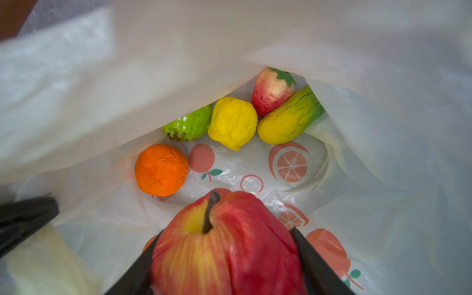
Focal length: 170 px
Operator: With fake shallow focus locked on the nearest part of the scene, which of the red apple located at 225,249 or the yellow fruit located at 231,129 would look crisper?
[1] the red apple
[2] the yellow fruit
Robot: 1
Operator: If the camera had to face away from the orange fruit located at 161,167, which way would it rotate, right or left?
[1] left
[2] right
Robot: 2
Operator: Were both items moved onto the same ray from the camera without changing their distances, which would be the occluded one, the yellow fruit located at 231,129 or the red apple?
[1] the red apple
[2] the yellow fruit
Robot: 2
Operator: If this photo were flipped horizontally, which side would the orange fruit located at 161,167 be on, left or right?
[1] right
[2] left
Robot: 1
